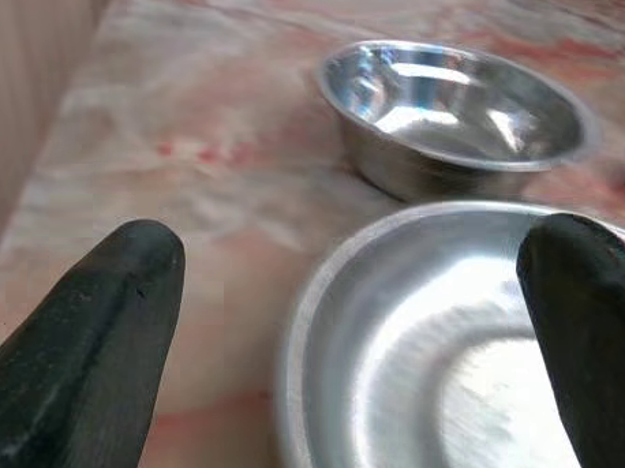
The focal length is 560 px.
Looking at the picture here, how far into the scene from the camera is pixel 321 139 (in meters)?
0.325

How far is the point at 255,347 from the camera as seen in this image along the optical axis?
0.202 metres

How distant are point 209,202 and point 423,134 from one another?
130 millimetres

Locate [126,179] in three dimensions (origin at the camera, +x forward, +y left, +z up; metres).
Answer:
(0.274, 0.092, 0.027)

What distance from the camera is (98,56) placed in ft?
1.262

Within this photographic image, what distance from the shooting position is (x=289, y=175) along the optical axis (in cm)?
29.3

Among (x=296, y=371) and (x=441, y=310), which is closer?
(x=296, y=371)

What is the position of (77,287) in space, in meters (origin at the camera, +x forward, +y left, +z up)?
(0.073, 0.031, -0.007)

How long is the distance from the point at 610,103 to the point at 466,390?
335 mm

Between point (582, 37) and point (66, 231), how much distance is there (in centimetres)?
54.6

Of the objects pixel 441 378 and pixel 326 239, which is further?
pixel 326 239

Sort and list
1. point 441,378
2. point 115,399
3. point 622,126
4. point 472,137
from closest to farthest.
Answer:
1. point 115,399
2. point 441,378
3. point 472,137
4. point 622,126

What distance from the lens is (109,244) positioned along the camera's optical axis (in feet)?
0.280

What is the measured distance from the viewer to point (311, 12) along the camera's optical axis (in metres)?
0.516

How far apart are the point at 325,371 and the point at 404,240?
2.58 inches

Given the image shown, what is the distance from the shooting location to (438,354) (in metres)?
0.205

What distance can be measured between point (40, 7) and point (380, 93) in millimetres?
667

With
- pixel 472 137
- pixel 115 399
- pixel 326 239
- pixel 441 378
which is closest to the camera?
pixel 115 399

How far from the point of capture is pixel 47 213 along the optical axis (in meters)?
0.249

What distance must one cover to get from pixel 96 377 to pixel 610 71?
546 millimetres

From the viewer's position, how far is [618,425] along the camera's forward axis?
0.072 m

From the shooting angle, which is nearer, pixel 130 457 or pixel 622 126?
pixel 130 457

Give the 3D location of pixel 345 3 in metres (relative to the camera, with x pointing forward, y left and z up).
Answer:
(0.555, -0.035, 0.235)
